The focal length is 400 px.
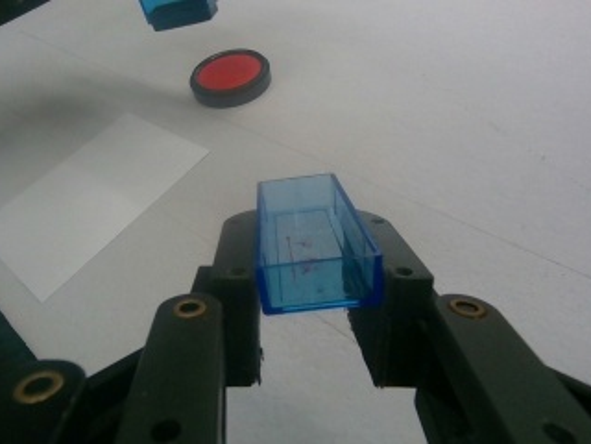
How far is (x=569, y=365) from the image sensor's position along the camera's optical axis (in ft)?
0.584

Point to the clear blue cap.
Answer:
(314, 243)

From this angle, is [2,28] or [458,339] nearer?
[458,339]

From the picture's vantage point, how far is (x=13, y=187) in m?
0.295

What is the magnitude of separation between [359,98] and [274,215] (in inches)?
8.62

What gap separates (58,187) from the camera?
11.35 inches

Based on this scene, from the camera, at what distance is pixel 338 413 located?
176 mm

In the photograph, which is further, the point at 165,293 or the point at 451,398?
the point at 165,293

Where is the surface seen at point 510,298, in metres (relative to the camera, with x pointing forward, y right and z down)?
(0.199, 0.103, 0.037)

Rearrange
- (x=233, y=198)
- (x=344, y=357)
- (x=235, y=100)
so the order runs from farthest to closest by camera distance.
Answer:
(x=235, y=100), (x=233, y=198), (x=344, y=357)

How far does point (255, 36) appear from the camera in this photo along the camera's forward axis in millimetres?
392

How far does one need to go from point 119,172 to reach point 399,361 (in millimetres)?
268

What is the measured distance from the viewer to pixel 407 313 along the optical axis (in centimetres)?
7.7

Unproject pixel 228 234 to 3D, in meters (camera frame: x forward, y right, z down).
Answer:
(0.096, -0.016, 0.003)

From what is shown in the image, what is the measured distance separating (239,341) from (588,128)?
0.911ft

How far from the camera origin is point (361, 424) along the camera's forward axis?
0.172 meters

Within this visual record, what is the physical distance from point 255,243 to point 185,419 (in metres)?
0.047

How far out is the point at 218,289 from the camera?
7.6cm
